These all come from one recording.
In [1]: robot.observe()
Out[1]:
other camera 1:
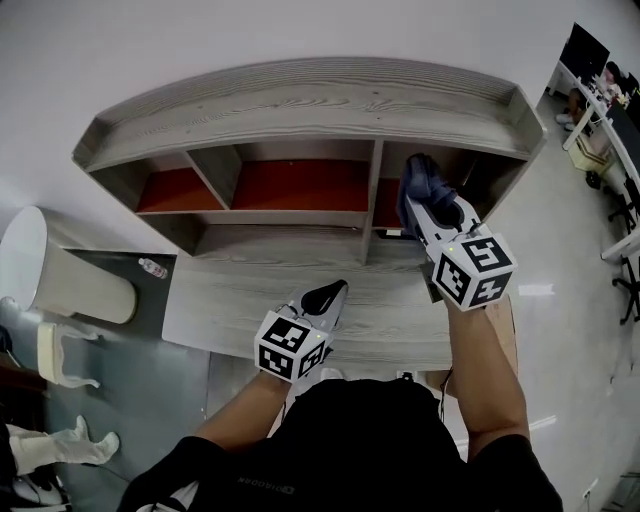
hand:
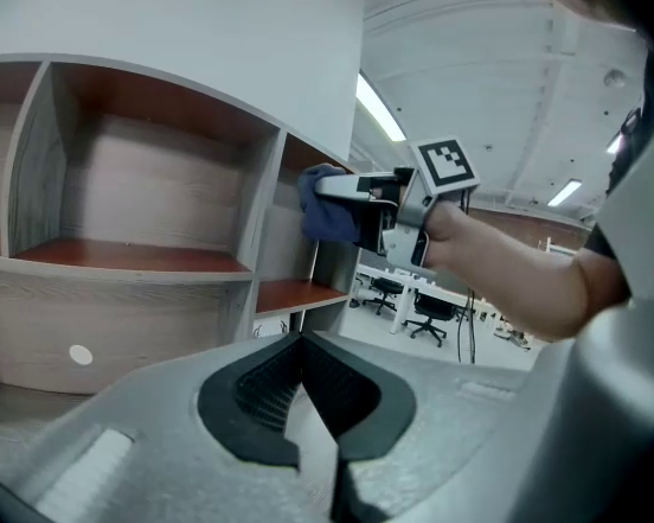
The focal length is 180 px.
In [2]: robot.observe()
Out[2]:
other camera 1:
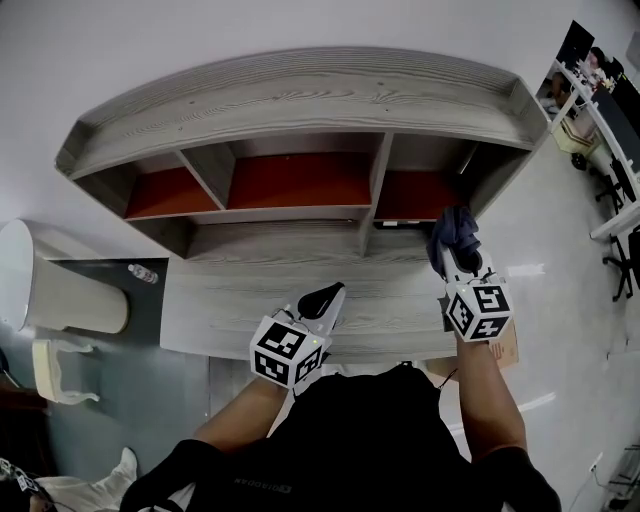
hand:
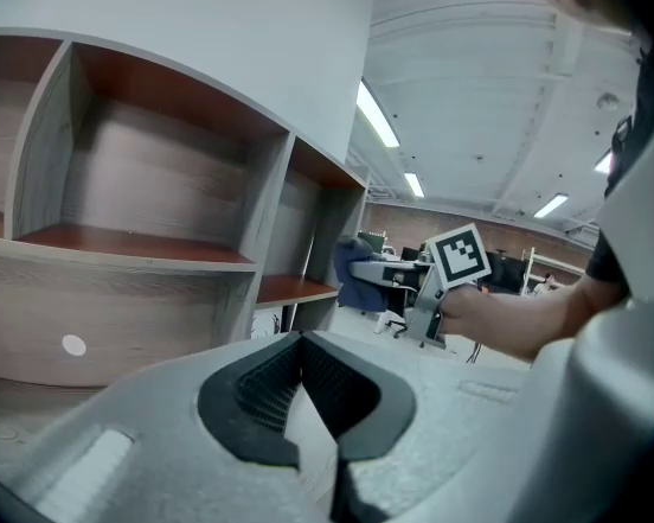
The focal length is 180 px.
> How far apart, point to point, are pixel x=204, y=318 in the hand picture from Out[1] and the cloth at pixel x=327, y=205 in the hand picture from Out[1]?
The distance is about 32.9 cm.
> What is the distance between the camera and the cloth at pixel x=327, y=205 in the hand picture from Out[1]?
About 22.5 cm from the camera.
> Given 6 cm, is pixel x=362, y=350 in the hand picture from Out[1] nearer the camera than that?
no
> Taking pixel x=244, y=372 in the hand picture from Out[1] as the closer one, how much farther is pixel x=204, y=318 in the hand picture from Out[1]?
Around 25.1 cm, I think.
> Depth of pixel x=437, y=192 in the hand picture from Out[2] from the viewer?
412.6 cm.
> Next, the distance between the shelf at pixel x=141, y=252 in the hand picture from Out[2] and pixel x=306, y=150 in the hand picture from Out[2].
My estimate is 28.9 cm.
